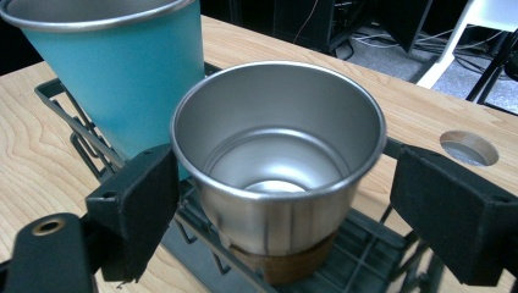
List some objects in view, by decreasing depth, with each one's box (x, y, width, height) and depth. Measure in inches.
- silver metal cup: [171, 61, 215, 195], 5.9 in
- teal metal cup: [0, 0, 204, 160], 4.2 in

